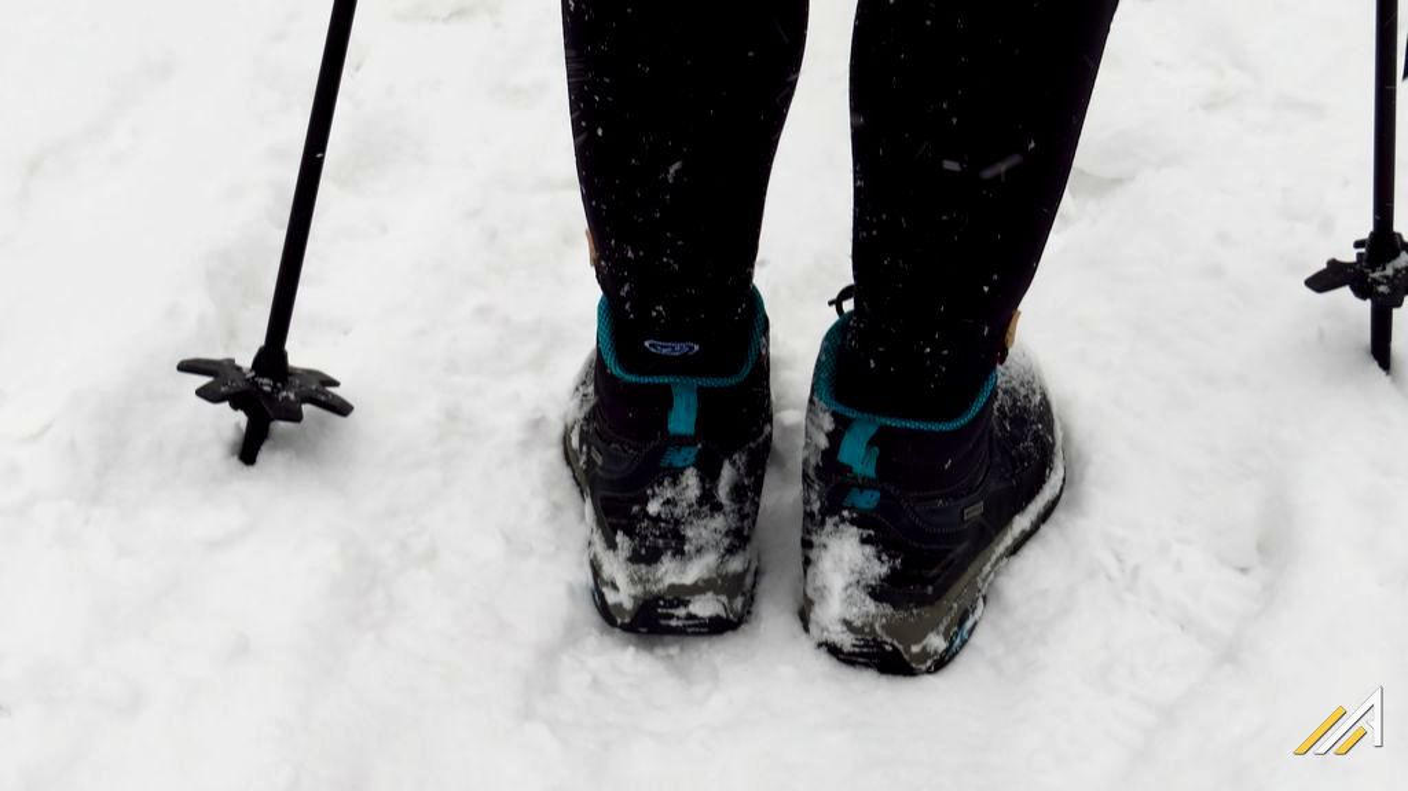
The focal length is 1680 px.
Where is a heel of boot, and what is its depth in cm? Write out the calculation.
Location: (673, 596)
Edges: (591, 594), (752, 597)
Size in pixels = √((752 - 591)² + (597 - 594)²) = 161 px
Actual size ≈ 8.1 cm
Depth = focal length · actual size / size in pixels = 1680 · 8.1 / 161 = 84.5 cm
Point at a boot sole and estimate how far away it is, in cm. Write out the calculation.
Location: (953, 610)
Edges: (861, 666), (1063, 491)
Size in pixels = √((1063 - 861)² + (666 - 491)²) = 267 px
Actual size ≈ 13.4 cm
Depth = focal length · actual size / size in pixels = 1680 · 13.4 / 267 = 84.3 cm
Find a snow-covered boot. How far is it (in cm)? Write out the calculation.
Location: (920, 515)
Edges: (832, 654), (1020, 355)
Size in pixels = √((1020 - 832)² + (654 - 355)²) = 353 px
Actual size ≈ 17.5 cm
Depth = focal length · actual size / size in pixels = 1680 · 17.5 / 353 = 83.3 cm
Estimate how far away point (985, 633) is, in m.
0.862
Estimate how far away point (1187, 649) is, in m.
0.829
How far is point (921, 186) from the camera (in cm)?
71.7
